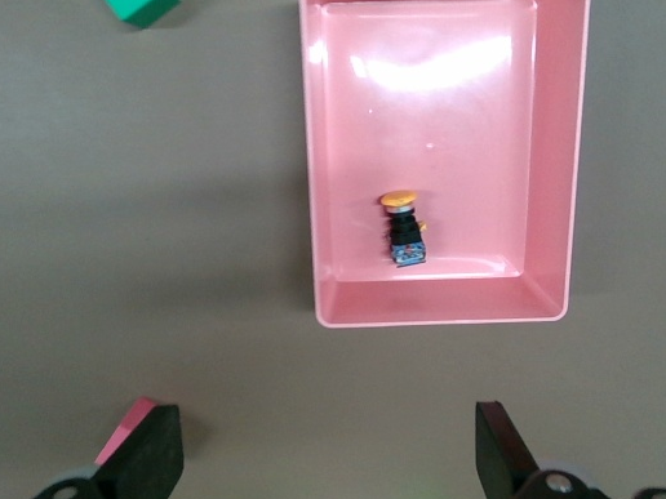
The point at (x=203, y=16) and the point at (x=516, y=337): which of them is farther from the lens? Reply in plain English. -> Looks like the point at (x=516, y=337).
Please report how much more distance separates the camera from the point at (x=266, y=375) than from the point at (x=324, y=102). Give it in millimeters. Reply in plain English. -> I'd say 97 millimeters.
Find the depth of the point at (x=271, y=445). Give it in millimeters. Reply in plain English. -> That's 647 millimeters.
